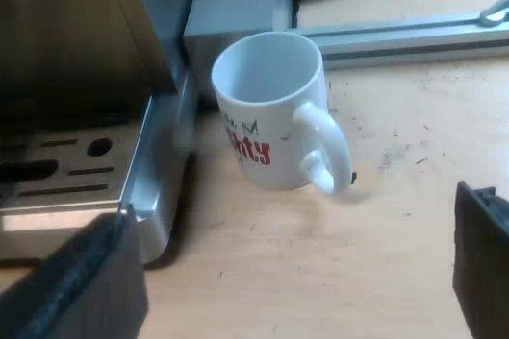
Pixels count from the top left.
**Question:** Would the test x > width / 2 evaluate to true for the espresso machine @ x=85, y=94?
**Answer:** no

**Question:** Is it false that the handle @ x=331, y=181 sits left of the photo's centre?
**Answer:** yes

**Question:** Which of the handle or the white mug survives longer if the picture is cropped downward from its top?
**Answer:** the handle

**Question:** Laying a cloth over one half of the frame, left or right, which half leaves the handle uncovered?
**Answer:** left

